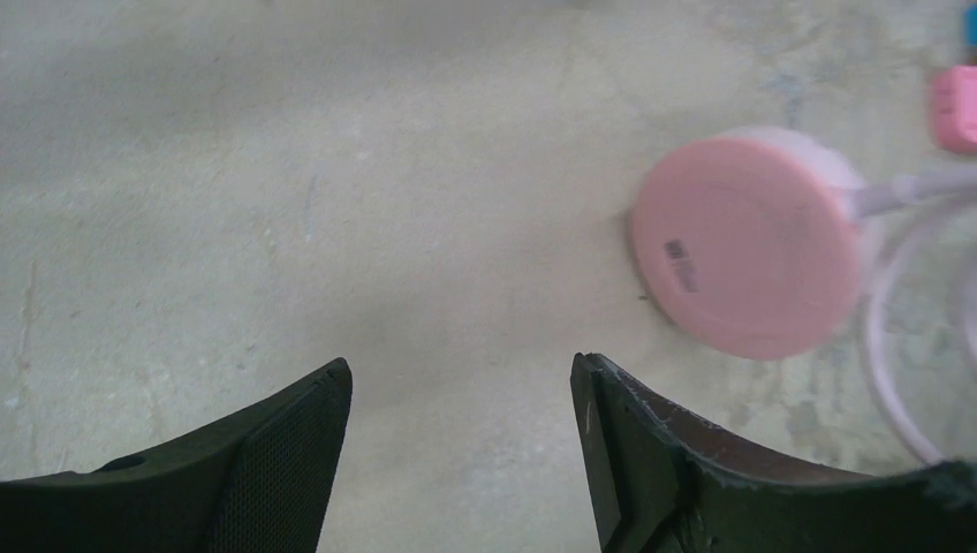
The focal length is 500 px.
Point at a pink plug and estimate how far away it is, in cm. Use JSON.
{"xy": [954, 83], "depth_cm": 32.8}
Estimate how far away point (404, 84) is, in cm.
23.9
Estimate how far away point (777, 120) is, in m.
0.301
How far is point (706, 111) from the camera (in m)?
0.287
